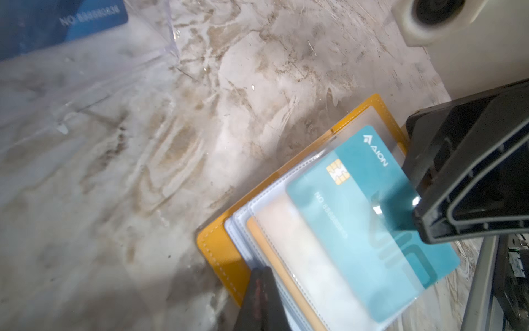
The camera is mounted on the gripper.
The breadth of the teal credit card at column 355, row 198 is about 5.6 centimeters.
